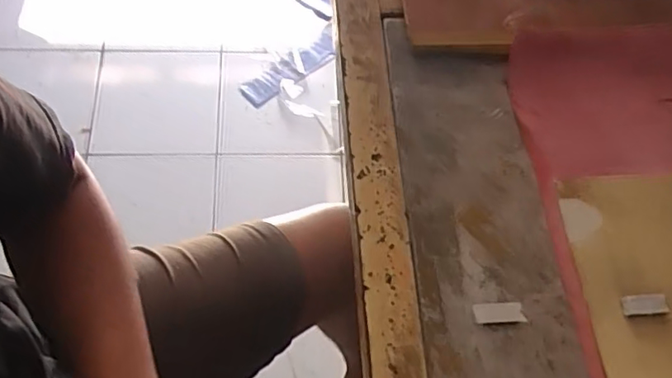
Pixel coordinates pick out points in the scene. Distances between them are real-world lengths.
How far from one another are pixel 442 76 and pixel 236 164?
1.052 m

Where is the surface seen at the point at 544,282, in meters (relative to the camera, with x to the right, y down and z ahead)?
(0.139, 0.063, 0.387)

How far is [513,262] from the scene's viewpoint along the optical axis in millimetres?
390

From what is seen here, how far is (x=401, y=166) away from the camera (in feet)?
1.367

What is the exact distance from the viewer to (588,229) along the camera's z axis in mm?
402

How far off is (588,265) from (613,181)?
73mm

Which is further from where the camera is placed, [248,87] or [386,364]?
[248,87]

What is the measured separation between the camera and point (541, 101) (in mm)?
450

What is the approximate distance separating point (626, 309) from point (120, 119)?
4.473 feet

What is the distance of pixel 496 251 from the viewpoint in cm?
39.2

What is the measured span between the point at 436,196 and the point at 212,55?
4.181ft

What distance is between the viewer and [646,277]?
0.388 metres

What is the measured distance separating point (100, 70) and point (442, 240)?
137.4cm

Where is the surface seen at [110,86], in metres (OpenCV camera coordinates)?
(-0.589, -0.268, 1.512)

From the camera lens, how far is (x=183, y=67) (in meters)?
1.555

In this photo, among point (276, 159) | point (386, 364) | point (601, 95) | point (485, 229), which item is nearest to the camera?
point (386, 364)

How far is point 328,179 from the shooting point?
4.723ft

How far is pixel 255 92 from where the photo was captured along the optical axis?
152.9 cm

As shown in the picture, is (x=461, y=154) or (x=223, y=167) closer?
(x=461, y=154)

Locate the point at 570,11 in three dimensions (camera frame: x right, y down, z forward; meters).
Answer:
(0.193, -0.147, 0.478)

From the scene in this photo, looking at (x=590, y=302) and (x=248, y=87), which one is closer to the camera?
(x=590, y=302)

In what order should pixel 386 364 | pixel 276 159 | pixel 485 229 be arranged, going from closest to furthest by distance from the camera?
1. pixel 386 364
2. pixel 485 229
3. pixel 276 159

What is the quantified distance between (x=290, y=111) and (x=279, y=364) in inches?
25.04
